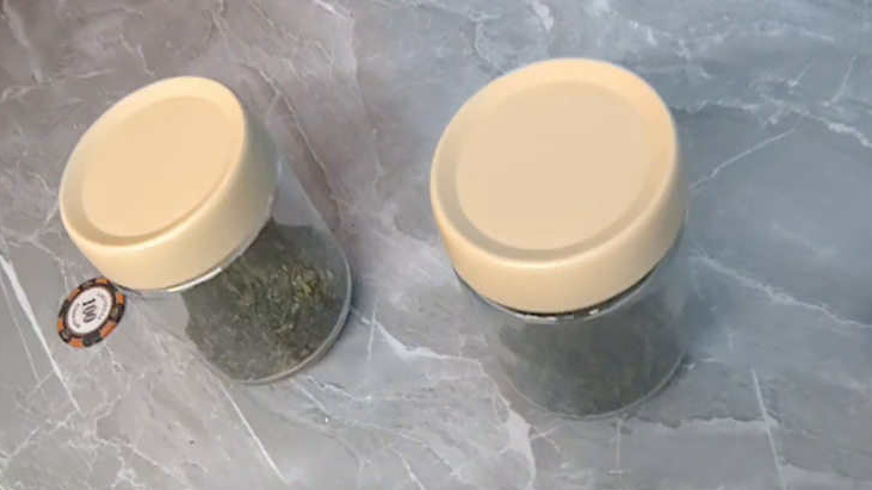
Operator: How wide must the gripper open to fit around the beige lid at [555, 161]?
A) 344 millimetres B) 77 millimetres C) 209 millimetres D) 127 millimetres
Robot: B
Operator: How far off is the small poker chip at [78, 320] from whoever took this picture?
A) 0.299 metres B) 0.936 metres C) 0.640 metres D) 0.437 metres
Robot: D
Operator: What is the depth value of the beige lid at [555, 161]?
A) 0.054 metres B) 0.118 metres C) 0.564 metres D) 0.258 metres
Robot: D
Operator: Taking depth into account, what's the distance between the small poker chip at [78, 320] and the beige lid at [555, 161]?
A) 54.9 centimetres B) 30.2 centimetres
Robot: B
